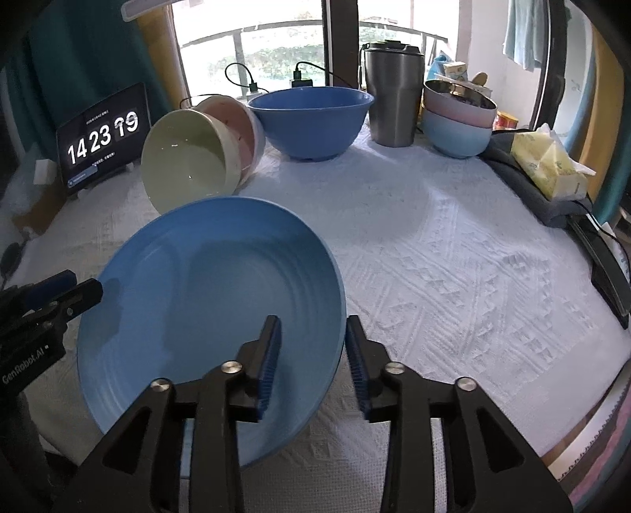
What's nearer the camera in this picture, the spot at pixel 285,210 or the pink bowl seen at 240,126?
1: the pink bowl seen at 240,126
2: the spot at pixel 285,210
2: the spot at pixel 285,210
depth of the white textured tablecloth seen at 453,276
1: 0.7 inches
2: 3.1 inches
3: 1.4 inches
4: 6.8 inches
4: 6.8 inches
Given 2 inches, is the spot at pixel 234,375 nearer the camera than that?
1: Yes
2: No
2: No
